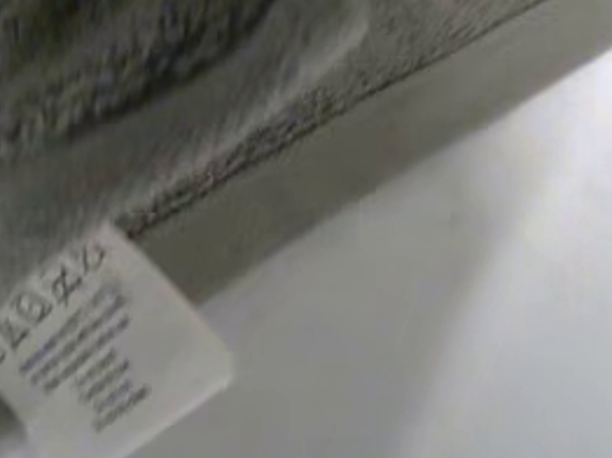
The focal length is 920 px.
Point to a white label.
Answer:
[94,354]

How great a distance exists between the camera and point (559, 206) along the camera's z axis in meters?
0.221

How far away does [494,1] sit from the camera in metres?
0.245

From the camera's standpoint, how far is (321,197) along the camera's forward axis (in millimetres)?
202

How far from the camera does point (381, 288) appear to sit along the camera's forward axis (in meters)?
0.198

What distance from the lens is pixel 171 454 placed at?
0.171 metres

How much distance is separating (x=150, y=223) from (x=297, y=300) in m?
0.034

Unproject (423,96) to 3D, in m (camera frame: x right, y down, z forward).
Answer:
(0.028, -0.032, 0.222)

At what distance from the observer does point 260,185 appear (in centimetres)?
19.9

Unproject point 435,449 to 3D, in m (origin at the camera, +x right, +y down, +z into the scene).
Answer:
(0.024, 0.042, 0.188)

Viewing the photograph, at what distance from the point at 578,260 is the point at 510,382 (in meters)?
0.036

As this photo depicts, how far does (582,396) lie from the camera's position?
0.669 ft

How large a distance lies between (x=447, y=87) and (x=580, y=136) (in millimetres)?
35

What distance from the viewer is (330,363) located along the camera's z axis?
0.188 meters

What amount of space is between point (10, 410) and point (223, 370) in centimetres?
4.0

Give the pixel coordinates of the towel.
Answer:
[108,8]
